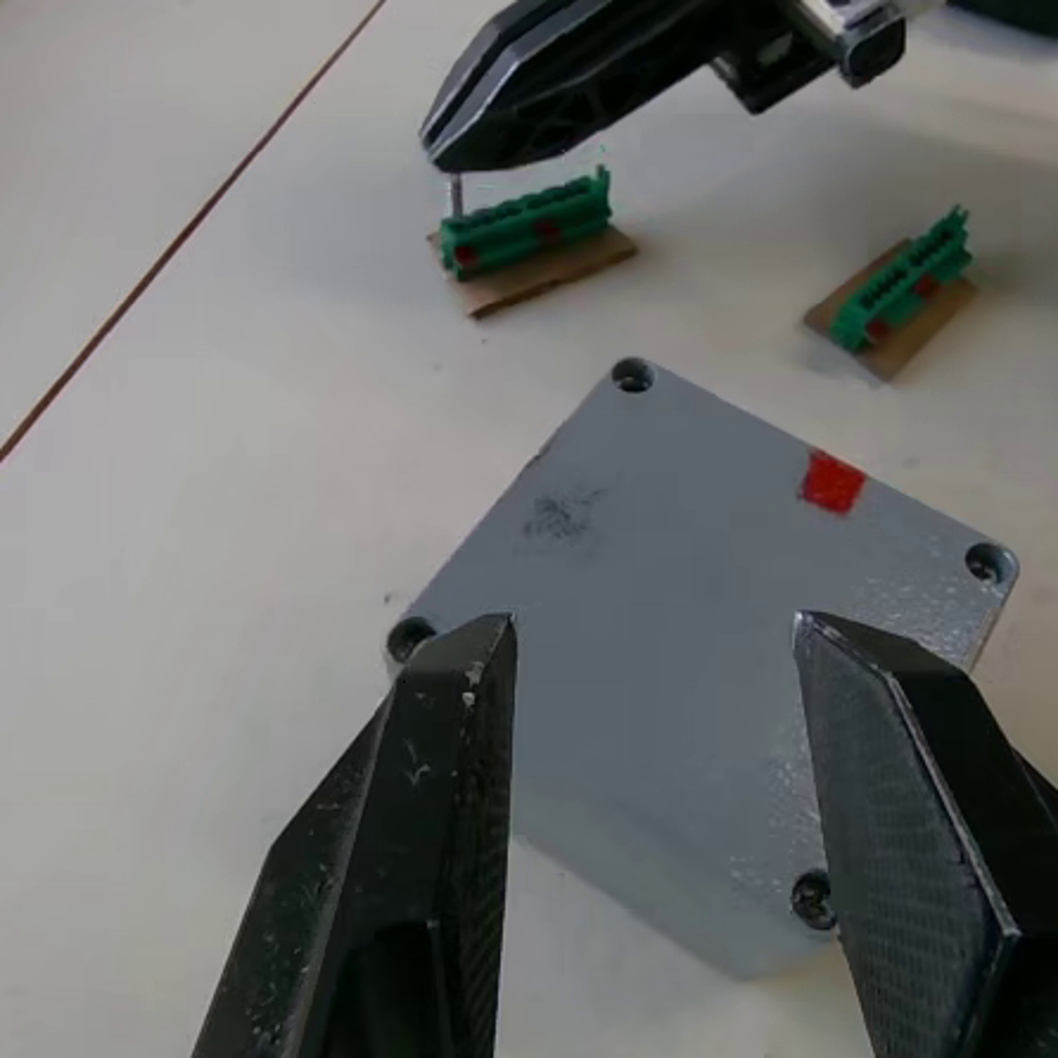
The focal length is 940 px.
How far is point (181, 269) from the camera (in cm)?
23.5
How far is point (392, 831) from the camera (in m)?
0.063
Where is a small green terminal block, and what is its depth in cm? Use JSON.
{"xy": [532, 226], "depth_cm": 23.1}
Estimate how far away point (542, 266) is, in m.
0.238
